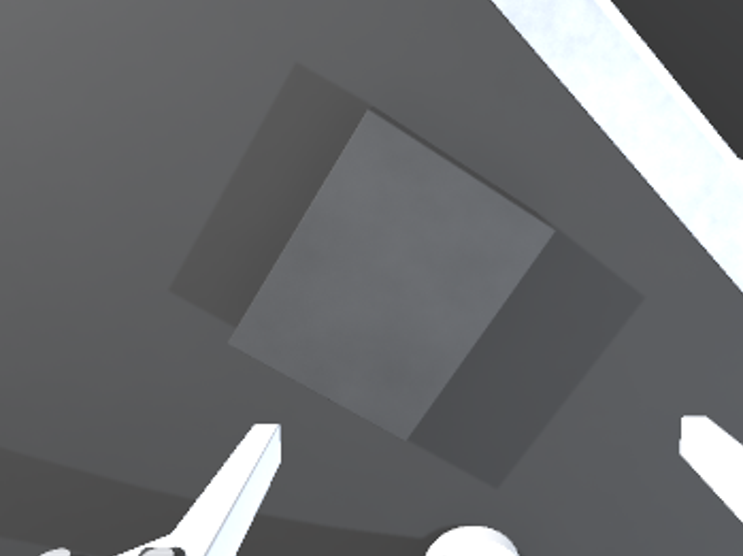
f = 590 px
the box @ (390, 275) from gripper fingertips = 28.0 centimetres
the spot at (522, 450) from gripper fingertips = 41.7 centimetres
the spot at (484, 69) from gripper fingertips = 35.2 centimetres
